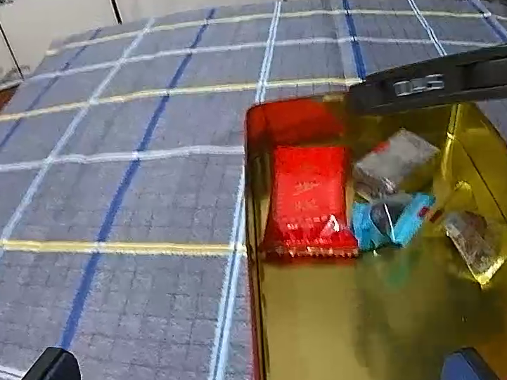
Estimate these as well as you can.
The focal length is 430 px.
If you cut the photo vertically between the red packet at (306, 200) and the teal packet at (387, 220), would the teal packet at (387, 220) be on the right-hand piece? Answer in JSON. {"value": "yes"}
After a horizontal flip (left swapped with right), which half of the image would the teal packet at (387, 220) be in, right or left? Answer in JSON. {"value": "left"}
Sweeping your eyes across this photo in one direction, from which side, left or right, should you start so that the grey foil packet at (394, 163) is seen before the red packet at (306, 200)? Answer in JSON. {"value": "right"}
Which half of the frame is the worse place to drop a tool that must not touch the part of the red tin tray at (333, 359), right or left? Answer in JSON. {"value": "right"}
